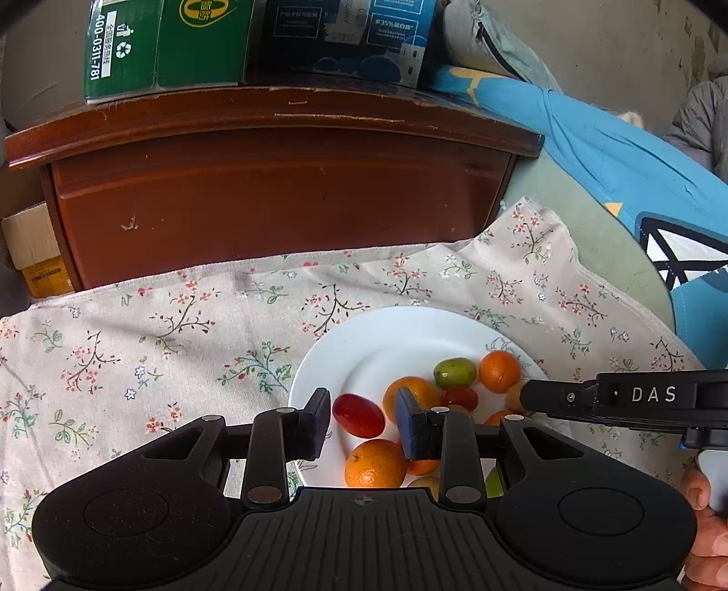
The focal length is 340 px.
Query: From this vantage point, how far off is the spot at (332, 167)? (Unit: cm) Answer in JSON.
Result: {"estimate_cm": 25.3}
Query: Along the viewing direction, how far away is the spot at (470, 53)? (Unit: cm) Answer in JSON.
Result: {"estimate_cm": 34.8}
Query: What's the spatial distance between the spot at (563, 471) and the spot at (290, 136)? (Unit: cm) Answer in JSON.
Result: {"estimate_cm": 24.8}
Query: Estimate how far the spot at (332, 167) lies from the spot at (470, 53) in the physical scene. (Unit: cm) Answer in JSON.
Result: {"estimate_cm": 30.9}
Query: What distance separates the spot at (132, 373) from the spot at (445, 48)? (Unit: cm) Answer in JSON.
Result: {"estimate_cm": 56.3}
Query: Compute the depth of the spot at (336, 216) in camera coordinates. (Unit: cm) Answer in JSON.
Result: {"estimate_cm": 29.1}
